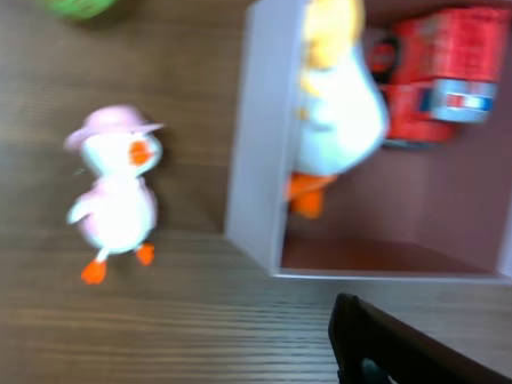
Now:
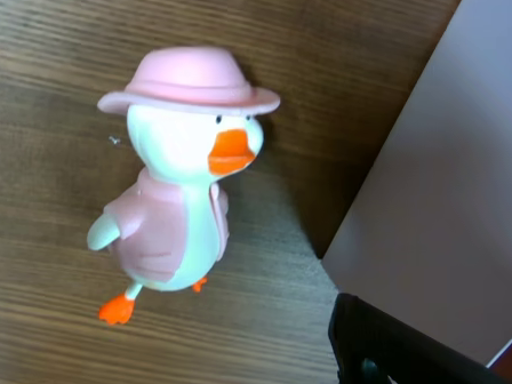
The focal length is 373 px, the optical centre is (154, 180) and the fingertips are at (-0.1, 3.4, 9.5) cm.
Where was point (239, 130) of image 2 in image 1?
[142, 141]
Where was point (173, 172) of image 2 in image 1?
[109, 168]
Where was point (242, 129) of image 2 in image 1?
[144, 140]
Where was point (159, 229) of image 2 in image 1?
[110, 205]
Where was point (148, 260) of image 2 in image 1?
[106, 225]
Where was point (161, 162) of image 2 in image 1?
[103, 165]
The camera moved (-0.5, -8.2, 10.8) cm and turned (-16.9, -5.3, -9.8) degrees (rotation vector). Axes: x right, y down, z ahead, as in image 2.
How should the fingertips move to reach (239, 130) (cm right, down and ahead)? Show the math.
In image 1: (142, 141)
Lens distortion: small
Without the rotation = (142, 141) rotated by (16.9, 5.3, 9.8) degrees = (194, 24)
Shift in y = 24 − 130 = -106 px
Pixels from centre = 24 − 180 = -156 px
Depth = (focal length × move down − pixels from centre × move ahead) / shift = (373 × (-8.2) − (-156) × 10.8) / (-106) = (-3058.6 − (-1684.8)) / (-106) = -1373.8 / (-106) = 13.0 cm
Right of the camera = (x − centre x) × depth / focal length = (239 − 154) × 13.0 / 373 = 3.0 cm
Down from the camera = (y − centre y) × depth / focal length = (130 − 180) × 13.0 / 373 = -1.7 cm
Offset = (right, down, depth) − fingertips = (3.0, -1.7, 13.0) − (-0.1, 3.4, 9.5) = (3.1, -5.1, 3.5) cm
Would the fingertips close on that exact spot? no
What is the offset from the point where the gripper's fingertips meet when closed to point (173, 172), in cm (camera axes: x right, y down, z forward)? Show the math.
In image 1: (109, 168)
Lens distortion: small
Without the rotation = (109, 168) rotated by (16.9, 5.3, 9.8) degrees = (155, 49)
Shift in y = 49 − 172 = -123 px
Pixels from centre = 49 − 180 = -131 px
Depth = (focal length × move down − pixels from centre × move ahead) / shift = (373 × (-8.2) − (-131) × 10.8) / (-123) = (-3058.6 − (-1414.8)) / (-123) = -1643.8 / (-123) = 13.4 cm
Right of the camera = (x − centre x) × depth / focal length = (173 − 154) × 13.4 / 373 = 0.7 cm
Down from the camera = (y − centre y) × depth / focal length = (172 − 180) × 13.4 / 373 = -0.3 cm
Offset = (right, down, depth) − fingertips = (0.7, -0.3, 13.4) − (-0.1, 3.4, 9.5) = (0.8, -3.7, 3.9) cm
Would the fingertips close on that exact spot? no
